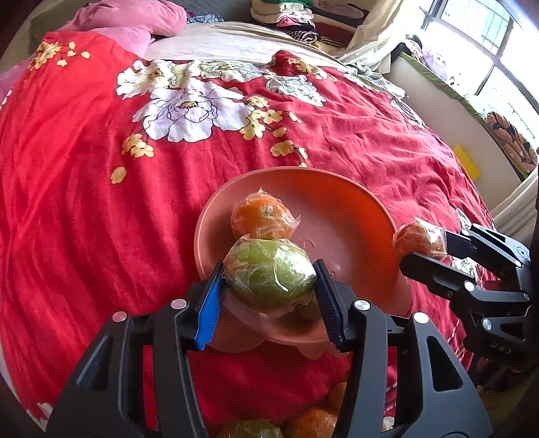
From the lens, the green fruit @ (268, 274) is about 97 millimeters away.
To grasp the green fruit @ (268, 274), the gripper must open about 49 millimeters.
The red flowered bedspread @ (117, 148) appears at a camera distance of 159 millimeters.
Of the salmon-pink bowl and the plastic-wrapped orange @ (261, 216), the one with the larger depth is the salmon-pink bowl.
